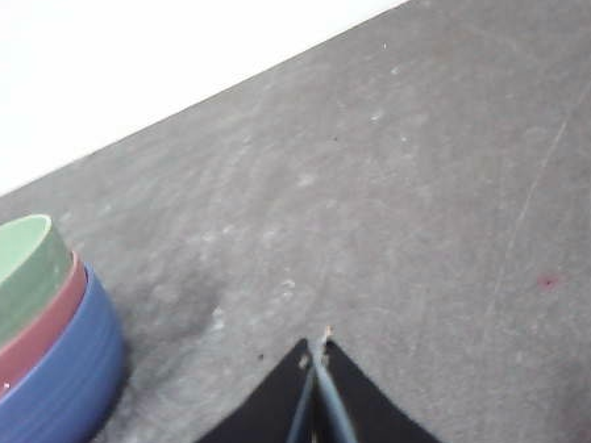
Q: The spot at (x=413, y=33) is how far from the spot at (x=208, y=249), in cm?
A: 32.3 centimetres.
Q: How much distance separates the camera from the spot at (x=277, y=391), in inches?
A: 4.0 inches.
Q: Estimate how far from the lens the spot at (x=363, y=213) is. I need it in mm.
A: 400 millimetres.
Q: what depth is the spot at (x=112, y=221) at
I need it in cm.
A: 63.1 centimetres.
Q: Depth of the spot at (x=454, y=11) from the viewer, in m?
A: 0.610 metres.
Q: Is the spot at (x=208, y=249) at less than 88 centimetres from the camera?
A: Yes.
